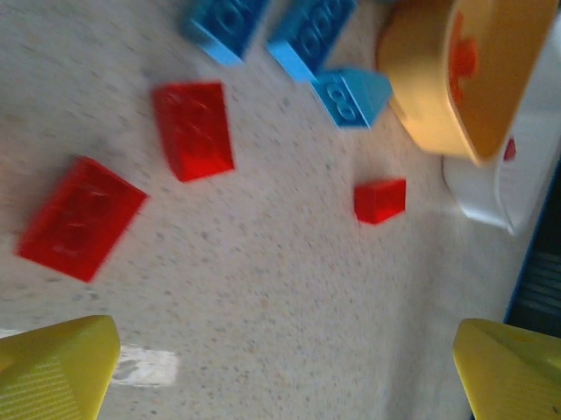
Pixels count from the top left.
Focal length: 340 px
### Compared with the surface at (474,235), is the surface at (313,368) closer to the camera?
yes

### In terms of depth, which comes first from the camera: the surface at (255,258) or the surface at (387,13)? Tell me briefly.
Looks like the surface at (255,258).

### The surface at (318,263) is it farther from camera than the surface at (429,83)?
yes

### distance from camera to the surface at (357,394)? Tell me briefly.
36.6 cm or so.

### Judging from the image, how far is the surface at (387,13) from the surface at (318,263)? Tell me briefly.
approx 21.8 cm

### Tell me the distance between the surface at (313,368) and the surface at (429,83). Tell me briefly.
Somewhere around 25.6 cm.

